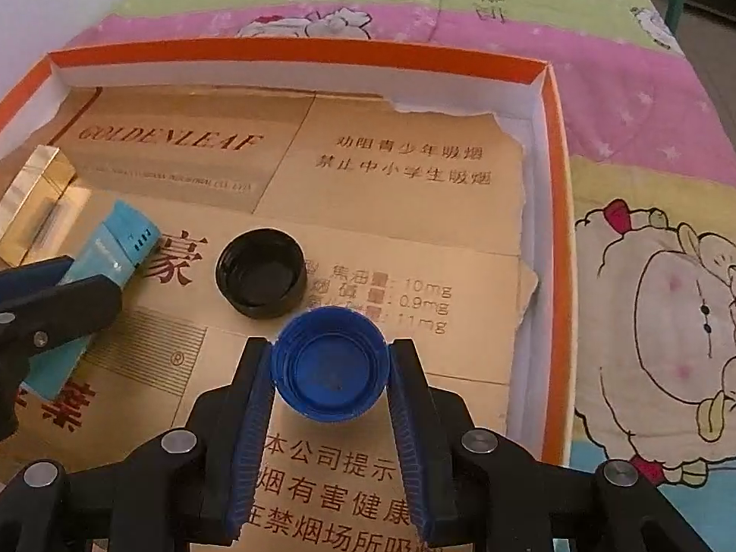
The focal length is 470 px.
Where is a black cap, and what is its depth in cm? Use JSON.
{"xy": [259, 271], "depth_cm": 15.7}
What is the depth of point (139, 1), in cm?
36.9
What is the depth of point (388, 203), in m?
0.18
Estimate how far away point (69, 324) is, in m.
0.13
